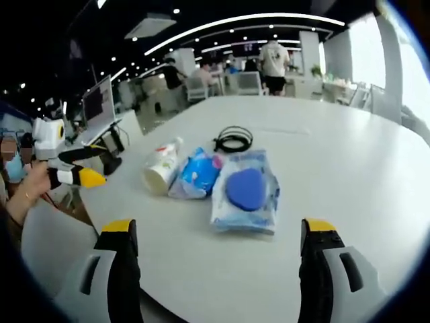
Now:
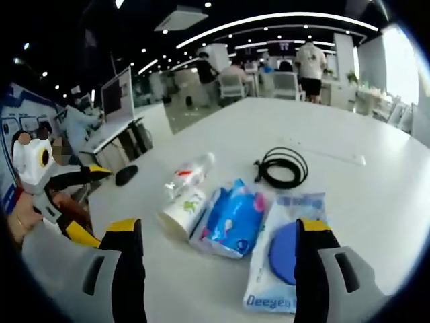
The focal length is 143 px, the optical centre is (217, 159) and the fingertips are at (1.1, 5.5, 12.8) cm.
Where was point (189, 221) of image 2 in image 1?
[167, 176]
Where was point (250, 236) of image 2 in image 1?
[211, 182]
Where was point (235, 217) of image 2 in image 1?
[199, 170]
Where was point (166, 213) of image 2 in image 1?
[151, 169]
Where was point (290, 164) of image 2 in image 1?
[240, 138]
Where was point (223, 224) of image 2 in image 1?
[191, 174]
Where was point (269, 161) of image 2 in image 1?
[224, 138]
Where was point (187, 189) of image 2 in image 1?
[163, 157]
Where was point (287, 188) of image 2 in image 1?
[237, 151]
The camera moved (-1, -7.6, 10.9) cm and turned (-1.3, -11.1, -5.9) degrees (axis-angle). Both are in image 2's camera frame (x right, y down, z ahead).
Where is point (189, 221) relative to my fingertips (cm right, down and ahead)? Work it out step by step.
In image 1: (167, 176)
Lens distortion: too large to triangulate
Depth by eye ≈ 19.9 cm
Right of the camera ≈ -4.2 cm
Down from the camera ≈ 9.3 cm
Offset = (right, down, depth) - fingertips = (-4.2, 9.3, 19.9) - (1.1, 5.5, 12.8) = (-5.3, 3.8, 7.1) cm
Is that point where the fingertips would close? no
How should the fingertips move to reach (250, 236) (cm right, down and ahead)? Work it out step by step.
In image 1: (211, 182)
Lens distortion: too large to triangulate
Depth by eye ≈ 19.1 cm
Right of the camera ≈ 5.1 cm
Down from the camera ≈ 11.8 cm
Offset = (right, down, depth) - fingertips = (5.1, 11.8, 19.1) - (1.1, 5.5, 12.8) = (4.0, 6.3, 6.3) cm
Is that point where the fingertips would close? no
